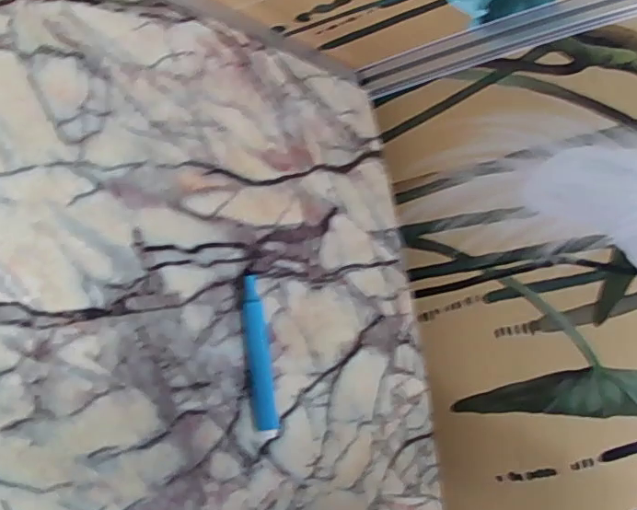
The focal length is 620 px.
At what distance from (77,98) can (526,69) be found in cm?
56.7

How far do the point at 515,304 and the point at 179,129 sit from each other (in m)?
0.481

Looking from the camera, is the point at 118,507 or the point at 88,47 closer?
the point at 118,507

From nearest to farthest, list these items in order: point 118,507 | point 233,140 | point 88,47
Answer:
point 118,507, point 88,47, point 233,140

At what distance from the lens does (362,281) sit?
0.618 m

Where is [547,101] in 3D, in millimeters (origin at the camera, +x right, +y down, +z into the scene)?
(285, -185, 701)

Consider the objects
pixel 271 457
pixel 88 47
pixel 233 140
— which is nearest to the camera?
pixel 88 47

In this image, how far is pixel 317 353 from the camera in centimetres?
51.7

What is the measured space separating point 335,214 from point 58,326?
1.128 feet

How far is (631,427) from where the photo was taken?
2.146 ft

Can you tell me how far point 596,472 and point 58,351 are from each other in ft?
2.152

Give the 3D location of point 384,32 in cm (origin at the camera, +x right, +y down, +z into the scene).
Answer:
(7.9, -25.3, 67.2)

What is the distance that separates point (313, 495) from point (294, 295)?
0.542ft

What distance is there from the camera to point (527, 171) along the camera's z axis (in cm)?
71.7

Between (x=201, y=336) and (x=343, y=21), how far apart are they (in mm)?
393

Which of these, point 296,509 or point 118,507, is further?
point 296,509

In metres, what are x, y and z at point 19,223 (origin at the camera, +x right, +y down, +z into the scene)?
(-0.153, -0.016, 0.290)

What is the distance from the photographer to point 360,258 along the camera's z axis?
624mm

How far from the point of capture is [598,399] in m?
0.676

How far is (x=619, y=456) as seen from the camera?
661 millimetres

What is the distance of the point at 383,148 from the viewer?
2.641 feet

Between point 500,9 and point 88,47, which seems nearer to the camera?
point 88,47

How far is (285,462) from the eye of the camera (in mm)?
446
